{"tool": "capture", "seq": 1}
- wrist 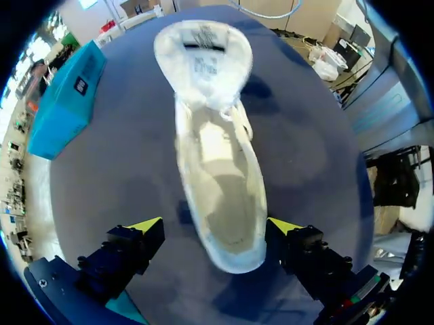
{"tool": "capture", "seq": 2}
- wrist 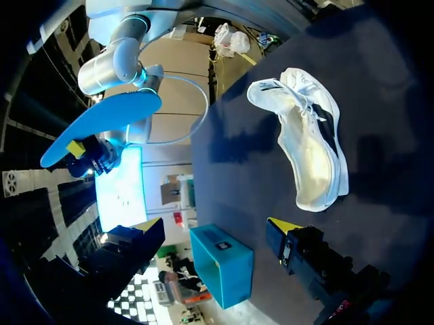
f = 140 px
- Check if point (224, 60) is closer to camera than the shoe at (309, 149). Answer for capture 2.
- no
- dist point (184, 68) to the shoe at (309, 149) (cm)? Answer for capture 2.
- roughly 261.4 cm
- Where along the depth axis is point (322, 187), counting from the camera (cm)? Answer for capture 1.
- roughly 20.5 cm
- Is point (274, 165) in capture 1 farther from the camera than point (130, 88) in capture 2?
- no
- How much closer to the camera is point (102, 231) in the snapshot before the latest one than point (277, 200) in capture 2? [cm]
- 15.1 cm
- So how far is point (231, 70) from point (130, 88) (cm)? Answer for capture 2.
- roughly 157.7 cm
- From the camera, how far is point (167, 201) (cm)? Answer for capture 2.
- roughly 170.5 cm
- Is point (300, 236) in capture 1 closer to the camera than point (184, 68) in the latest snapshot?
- yes
